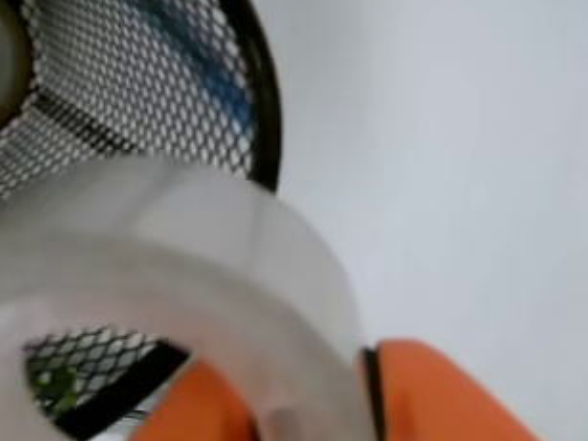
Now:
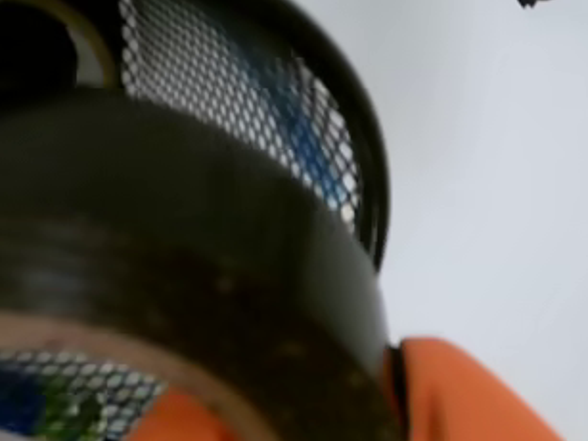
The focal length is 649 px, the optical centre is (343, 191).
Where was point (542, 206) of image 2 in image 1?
[481, 124]
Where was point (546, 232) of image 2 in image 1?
[490, 150]
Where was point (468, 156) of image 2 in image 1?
[396, 84]
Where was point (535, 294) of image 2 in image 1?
[492, 213]
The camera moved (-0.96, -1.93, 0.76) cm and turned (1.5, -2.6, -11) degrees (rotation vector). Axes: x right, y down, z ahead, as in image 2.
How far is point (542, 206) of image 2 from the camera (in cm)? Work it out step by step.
Same point in image 1: (481, 124)
Lens distortion: small
With the camera's turn undone = (481, 124) rotated by (-1.5, 2.6, 11) degrees = (520, 171)
Parallax in y = 171 − 206 = -35 px
Pixels from centre = 171 − 191 = -20 px
Depth = (focal length × move down − pixels from centre × move ahead) / parallax = (649 × (-1.93) − (-20) × 0.76) / (-35) = (-1252.57 − (-15.2)) / (-35) = -1237.37 / (-35) = 35.4 cm
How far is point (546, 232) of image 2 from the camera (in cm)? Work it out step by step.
Same point in image 1: (490, 150)
Lens distortion: small
With the camera's turn undone = (490, 150) rotated by (-1.5, 2.6, 11) degrees = (525, 198)
Parallax in y = 198 − 232 = -34 px
Pixels from centre = 198 − 191 = 7 px
Depth = (focal length × move down − pixels from centre × move ahead) / parallax = (649 × (-1.93) − 7 × 0.76) / (-34) = (-1252.57 − 5.32) / (-34) = -1257.89 / (-34) = 37.0 cm
